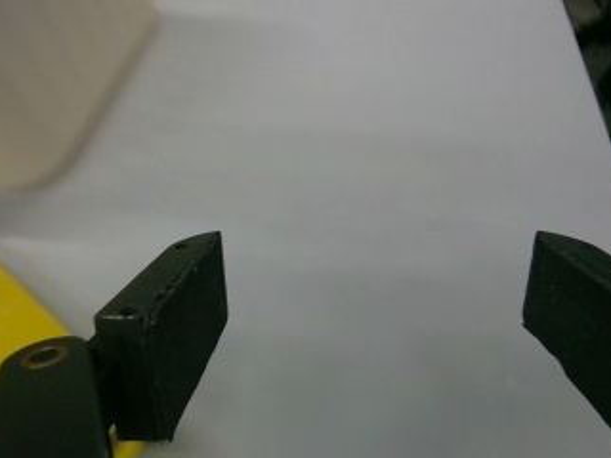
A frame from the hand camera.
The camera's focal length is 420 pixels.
Distance of point (604, 430) from the lens (cm)? Roughly is fine. 11
how far away is point (432, 109) from the camera in this shot
Use cm. Roughly is fine. 18
Find the depth of point (210, 197). Use cm. Roughly is fine. 16
Which is nearer to the camera, would you say: point (363, 340) or point (81, 20)? point (363, 340)
quick q: point (203, 168) under 40 cm from the cam? yes
Distance of point (0, 126) relative to point (210, 197) (cm)? Roughly is fine. 7
